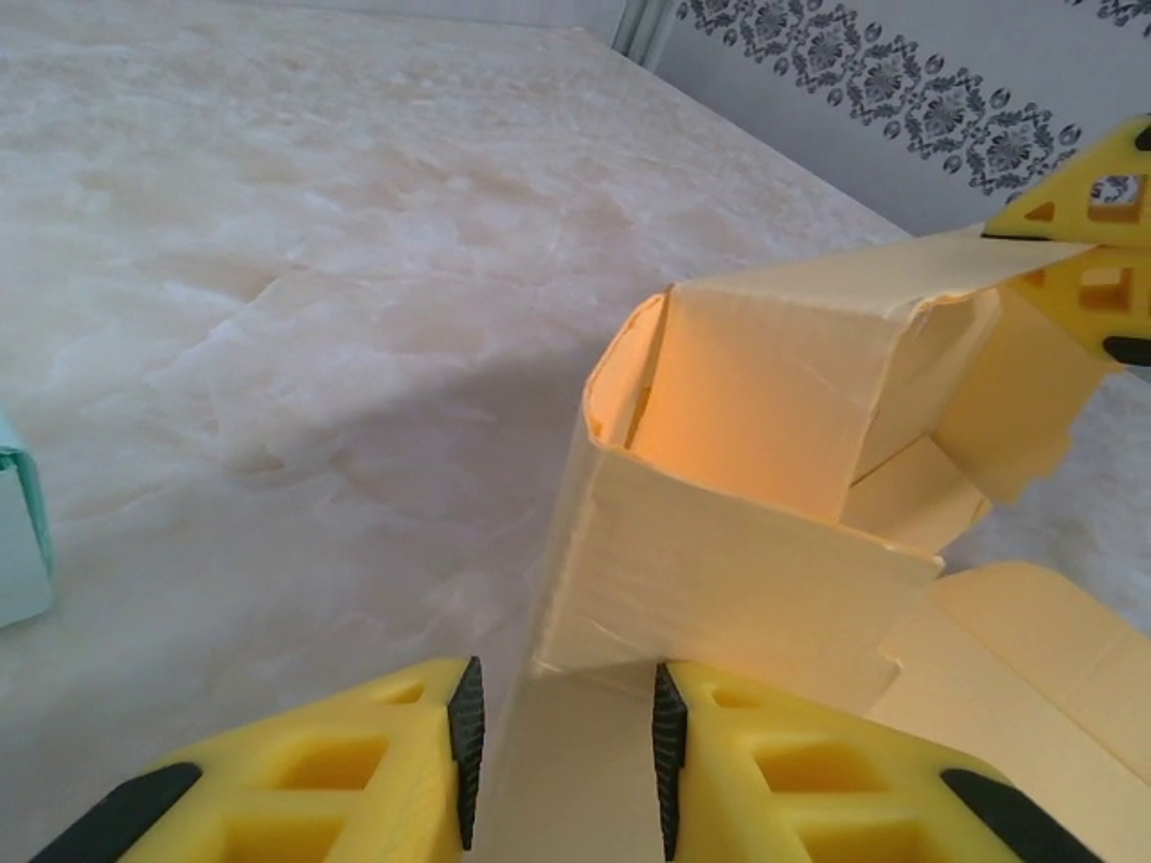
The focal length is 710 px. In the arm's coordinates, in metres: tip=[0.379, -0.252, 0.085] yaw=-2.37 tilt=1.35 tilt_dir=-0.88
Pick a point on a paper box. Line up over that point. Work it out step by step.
Paper box: at (797, 427)
Going straight down, the gripper lands at: (569, 695)
Offset right in the image ≈ 0.021 m
Offset up in the image ≈ 0.026 m
Image right, in the arm's axes = (cos(yaw), sin(yaw)) = (cos(-2.37), sin(-2.37)) = (-0.717, -0.697)
Image up, in the arm's axes = (-sin(yaw), cos(yaw)) = (0.697, -0.717)
Move = offset right * image right + offset up * image up = 0.021 * (-0.717, -0.697) + 0.026 * (0.697, -0.717) = (0.003, -0.033) m
Target = tip + move = (0.379, -0.252) + (0.003, -0.033) = (0.382, -0.285) m
Length of the move = sqrt(0.003^2 + (-0.033)^2) = 0.033 m
Lined up to begin with (within 0.02 m)? 0.033 >= 0.02, so no
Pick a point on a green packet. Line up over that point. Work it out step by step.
Green packet: at (26, 543)
Going straight down, the gripper lands at: (569, 695)
Offset right in the image ≈ -0.092 m
Offset up in the image ≈ 0.038 m
Image right, in the arm's axes = (cos(yaw), sin(yaw)) = (cos(-2.37), sin(-2.37)) = (-0.717, -0.697)
Image up, in the arm's axes = (-sin(yaw), cos(yaw)) = (0.697, -0.717)
Move = offset right * image right + offset up * image up = -0.092 * (-0.717, -0.697) + 0.038 * (0.697, -0.717) = (0.092, 0.037) m
Target = tip + move = (0.379, -0.252) + (0.092, 0.037) = (0.471, -0.215) m
Length of the move = sqrt(0.092^2 + 0.037^2) = 0.099 m
Lined up to begin with (within 0.02 m)? 0.099 >= 0.02, so no
